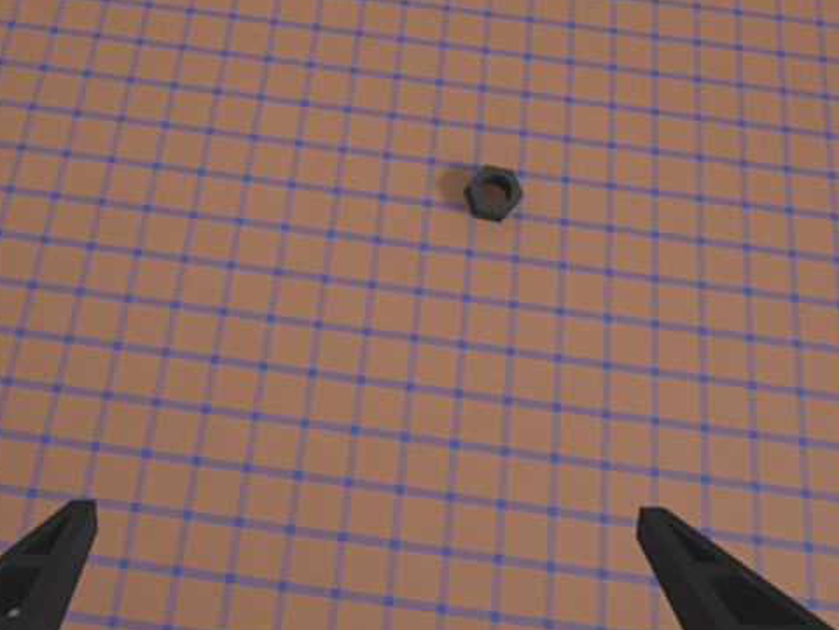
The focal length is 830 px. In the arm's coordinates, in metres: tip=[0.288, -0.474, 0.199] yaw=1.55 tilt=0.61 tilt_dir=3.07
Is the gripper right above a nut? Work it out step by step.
Nut: at (502, 182)
Going straight down, the gripper lands at: (323, 511)
Error right in the picture ≈ 0.070 m
Error up in the picture ≈ 0.123 m
Picture right, in the arm's axes = (cos(yaw), sin(yaw)) = (cos(1.55), sin(1.55)) = (0.021, 1.000)
Picture up, in the arm's axes = (-sin(yaw), cos(yaw)) = (-1.000, 0.021)
Move = error right × picture right + error up × picture up = 0.070 × (0.021, 1.000) + 0.123 × (-1.000, 0.021) = (-0.122, 0.073) m
New position = tip + move = (0.288, -0.474) + (-0.122, 0.073) = (0.166, -0.401) m
Length of the move = √((-0.122)² + 0.073²) = 0.142 m
Lined up (within 0.02 m)? 0.142 ≥ 0.02, so no
